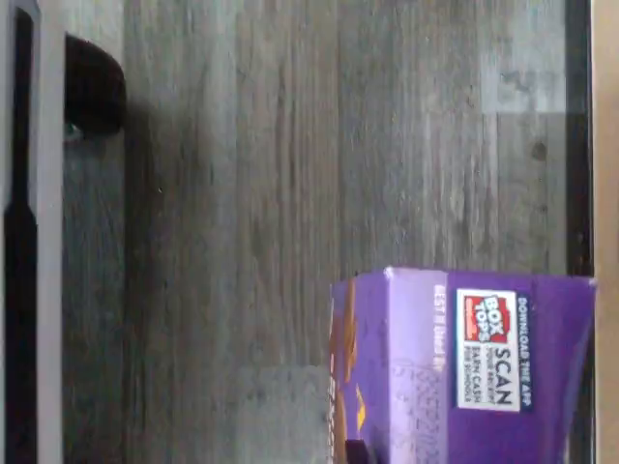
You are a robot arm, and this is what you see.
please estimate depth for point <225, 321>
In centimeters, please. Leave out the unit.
57.6
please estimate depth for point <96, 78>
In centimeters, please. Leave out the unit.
44.4
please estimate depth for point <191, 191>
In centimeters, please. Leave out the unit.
58.1
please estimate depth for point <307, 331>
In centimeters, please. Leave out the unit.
57.5
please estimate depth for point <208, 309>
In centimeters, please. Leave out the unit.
57.7
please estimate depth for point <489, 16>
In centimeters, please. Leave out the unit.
58.3
